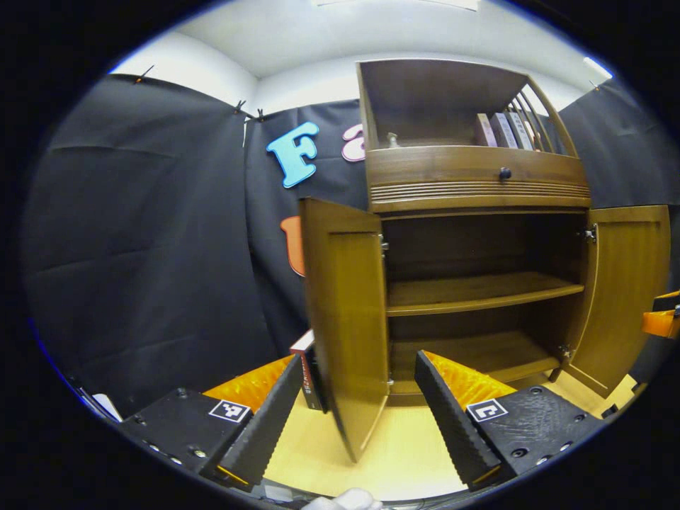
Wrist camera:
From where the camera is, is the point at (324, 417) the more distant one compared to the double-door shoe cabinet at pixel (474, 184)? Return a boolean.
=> True
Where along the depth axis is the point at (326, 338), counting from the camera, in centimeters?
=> 18.9 centimeters.
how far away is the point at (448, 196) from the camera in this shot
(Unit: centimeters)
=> 37.8 centimeters.
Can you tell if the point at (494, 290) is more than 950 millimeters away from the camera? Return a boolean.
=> False
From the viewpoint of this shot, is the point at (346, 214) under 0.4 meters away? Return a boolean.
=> True
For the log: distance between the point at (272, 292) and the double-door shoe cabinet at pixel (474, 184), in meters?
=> 0.906 meters.
